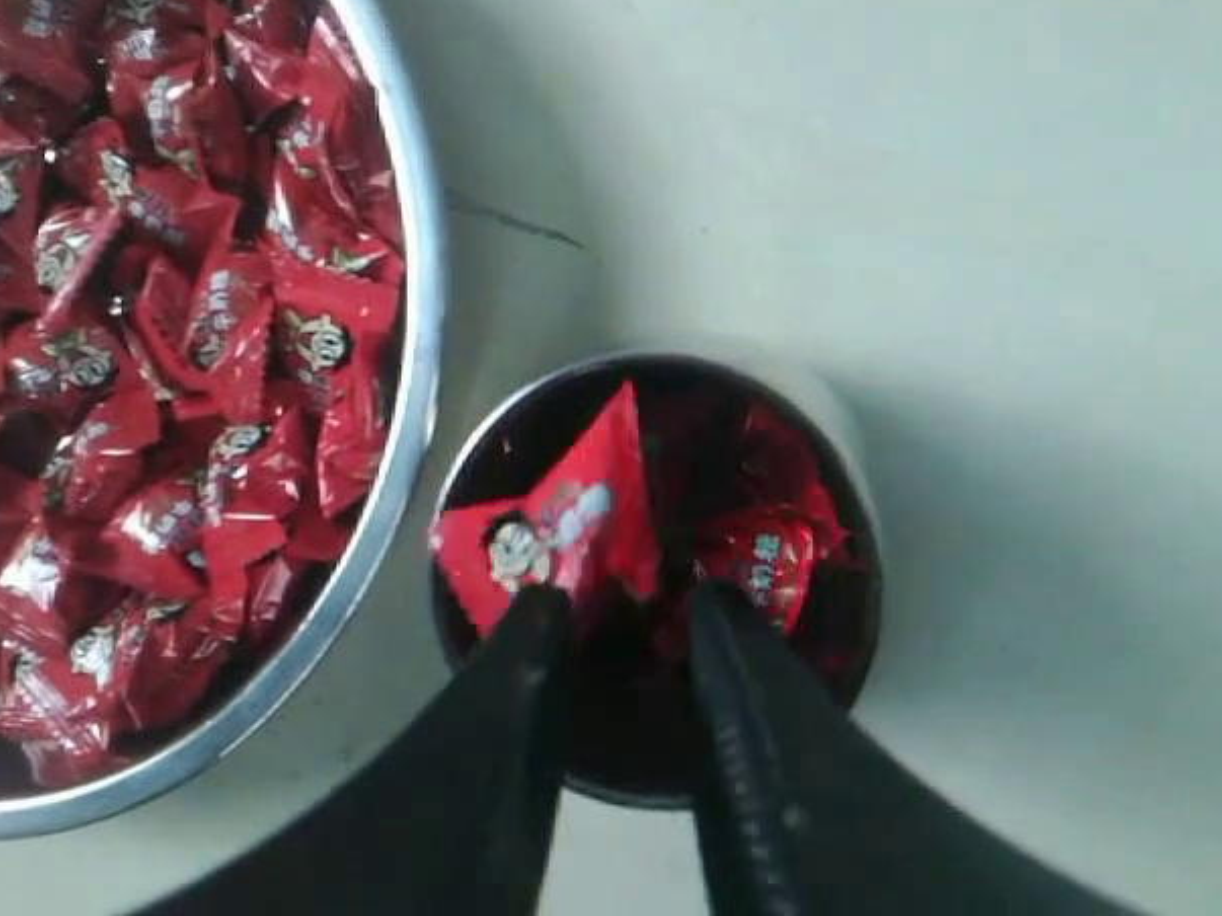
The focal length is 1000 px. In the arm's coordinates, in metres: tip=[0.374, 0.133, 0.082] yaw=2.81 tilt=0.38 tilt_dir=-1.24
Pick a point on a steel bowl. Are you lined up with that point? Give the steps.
Steel bowl: at (23, 813)
Spot straight below the gripper: (732, 508)
Gap right in the picture: about -0.141 m
Gap up in the picture: about -0.066 m
Picture right, in the arm's axes = (cos(yaw), sin(yaw)) = (cos(2.81), sin(2.81)) = (-0.946, 0.326)
Picture up, in the arm's axes = (-sin(yaw), cos(yaw)) = (-0.326, -0.946)
Move = gap right * picture right + gap up * picture up = -0.141 * (-0.946, 0.326) + (-0.066) * (-0.326, -0.946) = (0.155, 0.016) m
Target = tip + move = (0.374, 0.133) + (0.155, 0.016) = (0.529, 0.149) m
Length of the move = sqrt(0.155^2 + 0.016^2) = 0.156 m
Lined up (within 0.02 m)? 0.156 >= 0.02, so no
